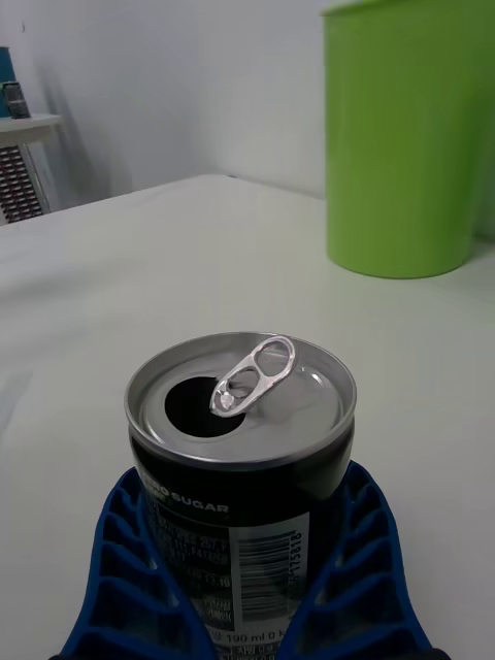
- Need depth of the spot at pixel (x=439, y=362) from the camera. Roughly is fine.
- Approximately 29 cm.
- Where along the depth axis is the spot at pixel (x=408, y=435), counting from the camera? Roughly is fine.
- Approximately 24 cm.
- Please give distance of the spot at pixel (x=439, y=362) from the spot at pixel (x=75, y=67). Roughly is fine.
- Approximately 151 cm.
- Based on this photo, what's the distance between the spot at pixel (x=210, y=117) and the spot at pixel (x=197, y=212)? Roughly is fine.
- Approximately 29 cm.
- i need the depth for the spot at pixel (x=196, y=43)
Roughly is fine.
- Approximately 74 cm.
- Is the spot at pixel (x=75, y=67) nearer to the camera than the spot at pixel (x=197, y=212), or the other way round?
- The spot at pixel (x=197, y=212).
